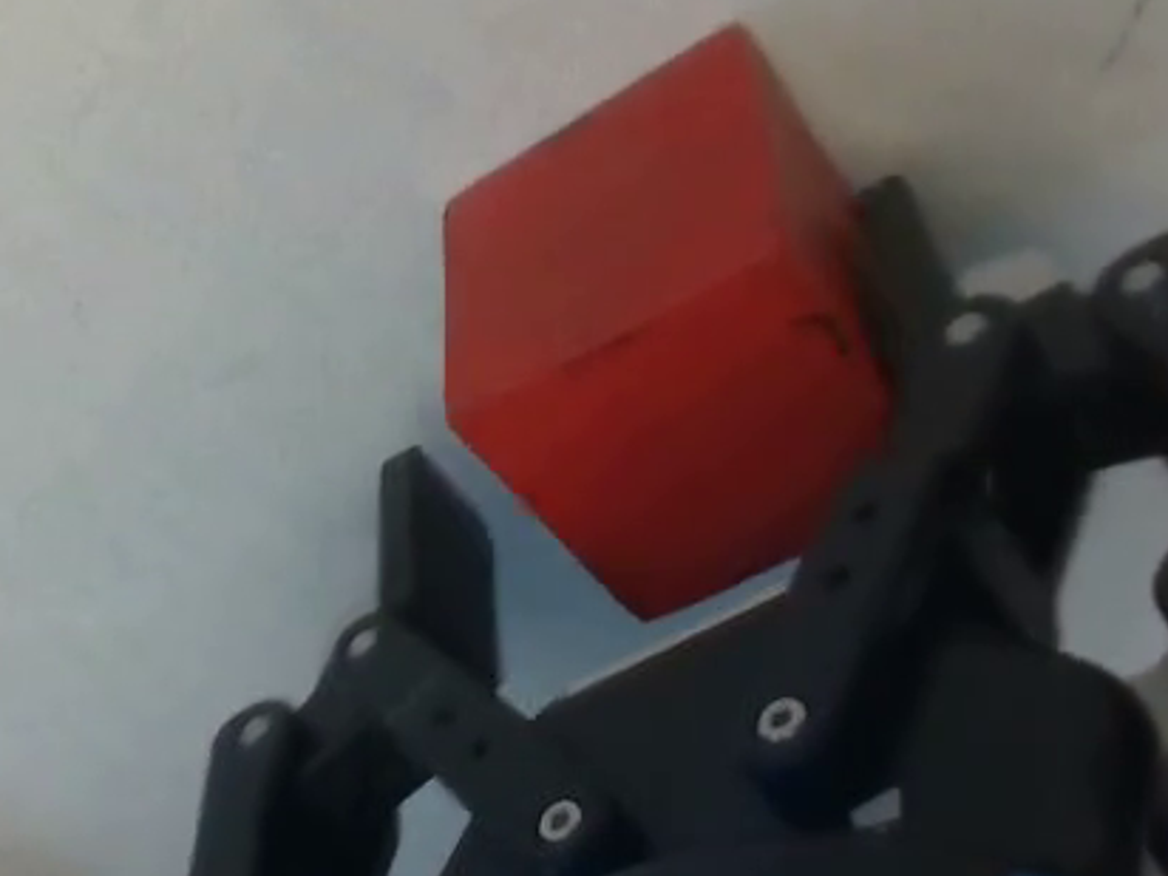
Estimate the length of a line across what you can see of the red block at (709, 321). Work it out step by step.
Actual size ≈ 5.5 cm
Edges: (486, 462), (852, 233)
Size in the image = √((852 − 486)² + (462 − 233)²) = 432 px
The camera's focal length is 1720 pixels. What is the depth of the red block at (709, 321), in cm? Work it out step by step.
Depth = focal length × actual size ÷ size in the image = 1720 × 5.5 ÷ 432 = 21.9 cm
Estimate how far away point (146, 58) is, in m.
0.236
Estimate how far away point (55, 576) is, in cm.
31.1
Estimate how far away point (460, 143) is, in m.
0.245
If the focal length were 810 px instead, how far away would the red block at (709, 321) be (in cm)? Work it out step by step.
Depth = focal length × actual size ÷ size in the image = 810 × 5.5 ÷ 432 = 10.3 cm
